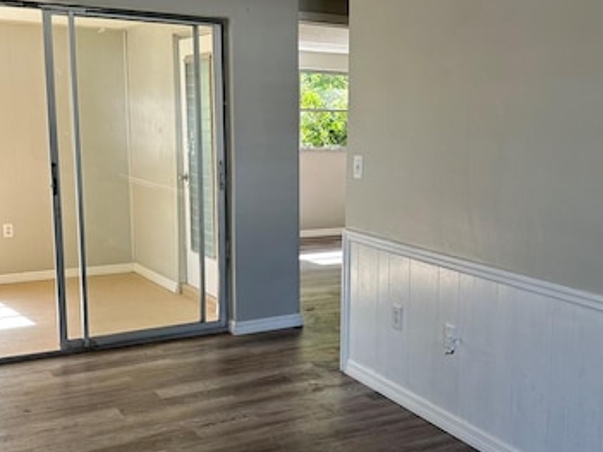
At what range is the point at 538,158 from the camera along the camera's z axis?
9.56 feet

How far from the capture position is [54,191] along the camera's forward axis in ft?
15.2

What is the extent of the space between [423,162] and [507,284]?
80cm

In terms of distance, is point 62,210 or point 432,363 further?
point 62,210

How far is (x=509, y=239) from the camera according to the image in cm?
309

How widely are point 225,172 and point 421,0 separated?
6.61 feet

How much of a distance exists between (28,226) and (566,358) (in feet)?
17.8

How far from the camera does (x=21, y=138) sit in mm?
6846

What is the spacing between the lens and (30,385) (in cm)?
424

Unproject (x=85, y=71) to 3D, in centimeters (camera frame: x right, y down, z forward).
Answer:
(-132, -95, 470)

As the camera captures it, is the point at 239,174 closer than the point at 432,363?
No

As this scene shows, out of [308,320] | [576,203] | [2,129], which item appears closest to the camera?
[576,203]

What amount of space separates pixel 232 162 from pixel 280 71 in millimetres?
707

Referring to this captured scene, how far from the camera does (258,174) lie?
16.8ft

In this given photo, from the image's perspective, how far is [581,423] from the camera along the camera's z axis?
2793 millimetres

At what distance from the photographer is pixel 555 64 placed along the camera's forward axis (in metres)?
2.81

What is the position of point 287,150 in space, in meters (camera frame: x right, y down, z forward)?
(-0.09, -0.53, 5.20)

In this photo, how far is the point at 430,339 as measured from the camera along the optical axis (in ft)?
12.0

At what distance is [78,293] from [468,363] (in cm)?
265

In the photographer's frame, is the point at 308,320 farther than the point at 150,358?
Yes

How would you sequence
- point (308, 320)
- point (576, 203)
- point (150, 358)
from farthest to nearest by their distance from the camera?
point (308, 320) → point (150, 358) → point (576, 203)

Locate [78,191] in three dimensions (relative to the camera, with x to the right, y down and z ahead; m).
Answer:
(-1.39, -0.21, 4.76)

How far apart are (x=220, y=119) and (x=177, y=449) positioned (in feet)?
7.85
